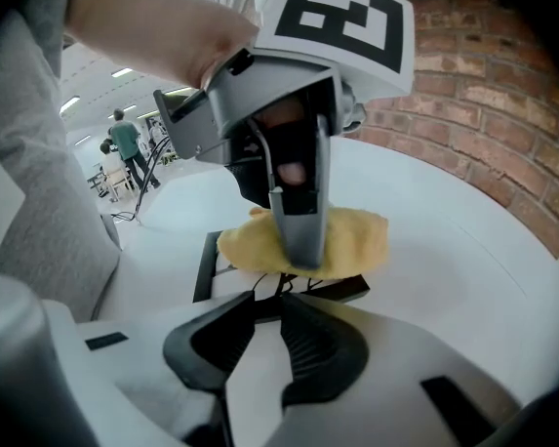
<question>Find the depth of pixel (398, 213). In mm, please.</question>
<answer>231mm</answer>
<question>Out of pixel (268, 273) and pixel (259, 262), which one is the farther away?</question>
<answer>Pixel (268, 273)</answer>
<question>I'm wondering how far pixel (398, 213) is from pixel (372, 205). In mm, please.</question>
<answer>52mm</answer>
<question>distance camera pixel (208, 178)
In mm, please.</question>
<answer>385mm</answer>
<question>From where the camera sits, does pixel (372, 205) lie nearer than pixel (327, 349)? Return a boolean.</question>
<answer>False</answer>
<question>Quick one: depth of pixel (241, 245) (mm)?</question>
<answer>125mm</answer>
